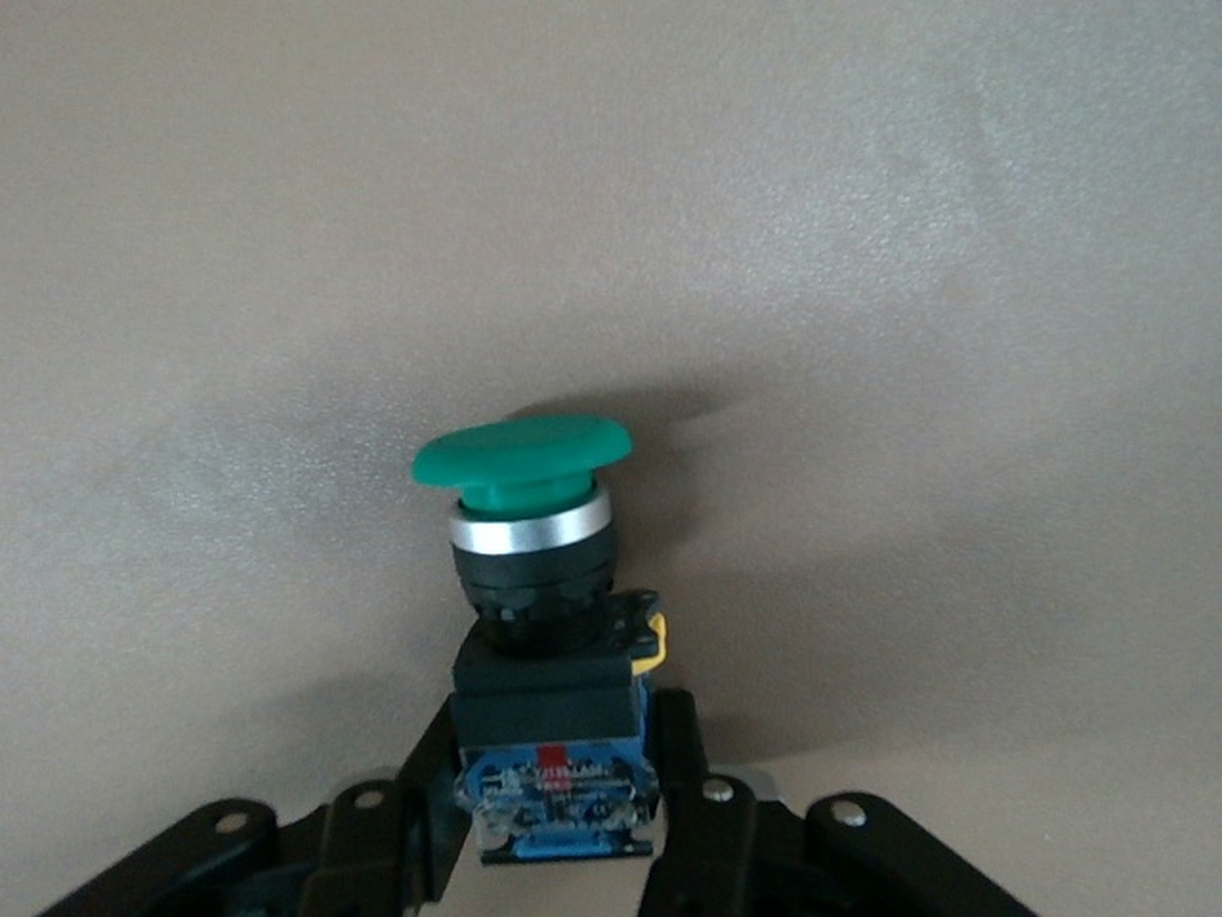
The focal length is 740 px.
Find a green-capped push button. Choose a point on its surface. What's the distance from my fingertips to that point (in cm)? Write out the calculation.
Where the fingertips would meet: pixel (566, 730), depth ≈ 16.4 cm
Green-capped push button: pixel (516, 469), depth ≈ 11.9 cm
Forward = object depth - fingertip depth = 11.9 - 16.4 = -4.5 cm
Right of the fingertips ≈ -0.5 cm
Down from the fingertips ≈ -5.9 cm
Distance = sqrt(forward^2 + right^2 + down^2) = sqrt((-4.5)^2 + (-0.5)^2 + (-5.9)^2) = 7.4 cm
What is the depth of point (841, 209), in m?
0.13
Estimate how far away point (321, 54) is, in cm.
14.0
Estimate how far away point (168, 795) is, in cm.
17.5
